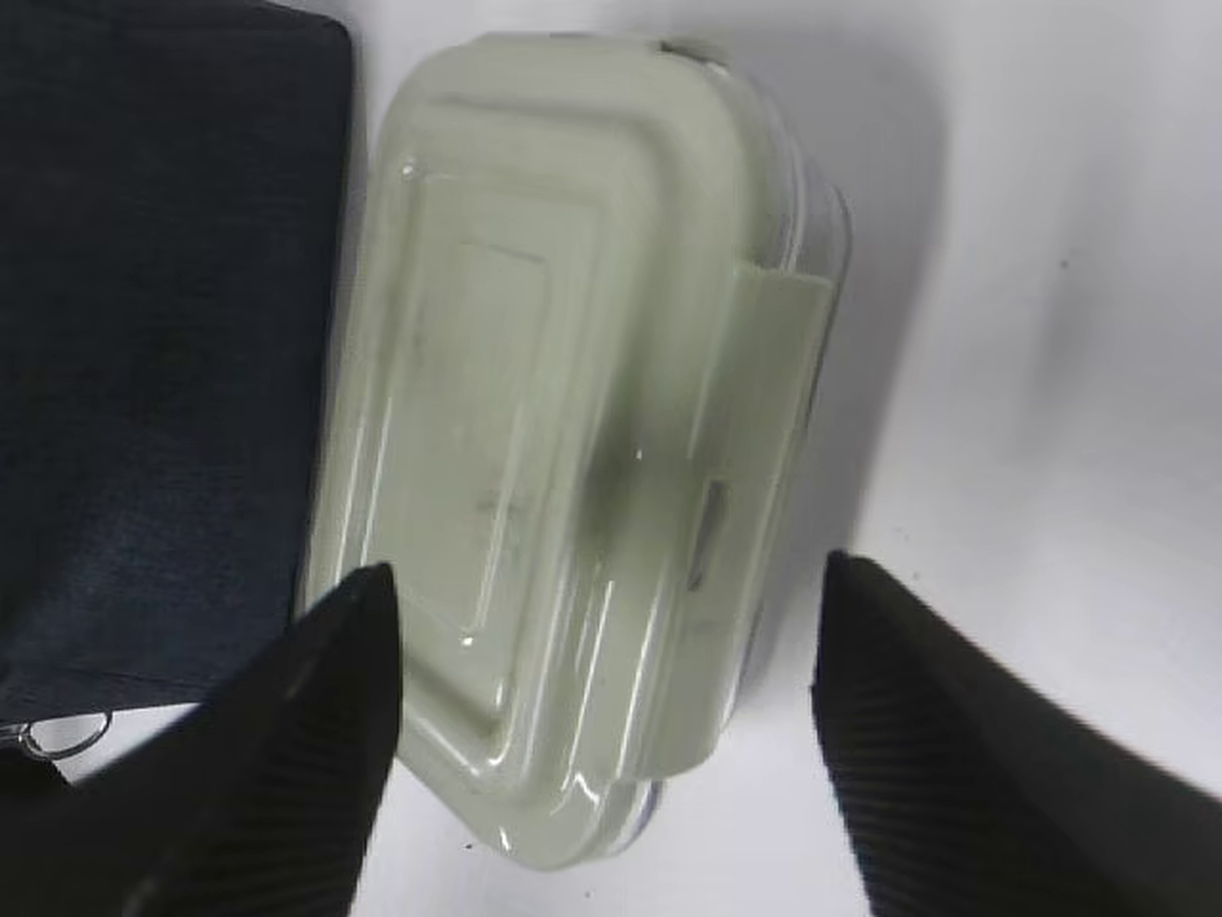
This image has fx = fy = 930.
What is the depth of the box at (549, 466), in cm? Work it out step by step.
Real size: about 15.1 cm
Endpoints: (464, 823), (652, 41)
Size in pixels = sqrt((652 - 464)^2 + (823 - 41)^2) = 804 px
Depth = focal length * real size / size in pixels = 930 * 15.1 / 804 = 17.5 cm
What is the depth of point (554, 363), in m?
0.164
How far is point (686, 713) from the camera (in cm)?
17.3
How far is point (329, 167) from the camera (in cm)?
30.6
